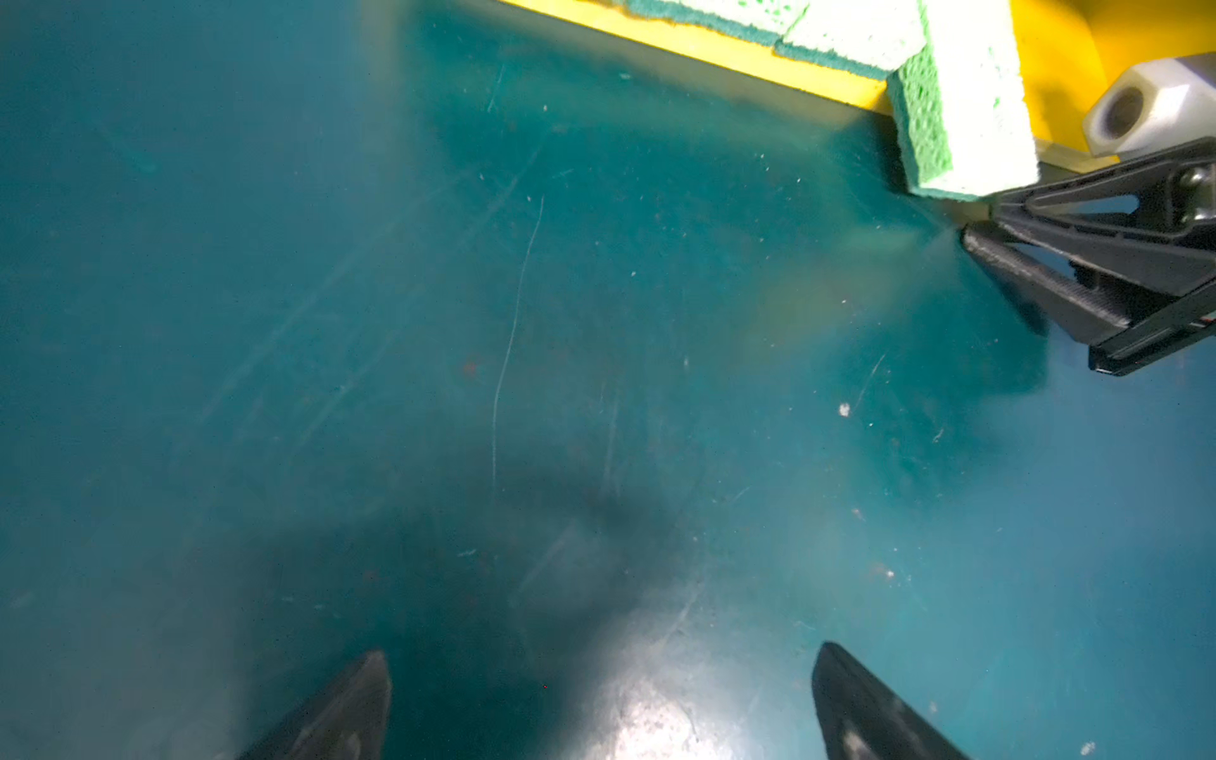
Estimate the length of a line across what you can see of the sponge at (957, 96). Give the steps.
Real size ≈ 5.8 cm
Edge pixels: (893, 109), (1022, 85)
Apparent size = √((1022 - 893)² + (109 - 85)²) = 131 px
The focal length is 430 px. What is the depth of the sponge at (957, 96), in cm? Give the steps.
Depth = focal length · real size / apparent size = 430 · 5.8 / 131 = 19.0 cm
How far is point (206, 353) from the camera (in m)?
0.099
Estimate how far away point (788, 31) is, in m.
0.162
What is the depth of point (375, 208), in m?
0.119
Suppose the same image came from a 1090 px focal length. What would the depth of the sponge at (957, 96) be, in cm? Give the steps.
Depth = focal length · real size / apparent size = 1090 · 5.8 / 131 = 48.3 cm
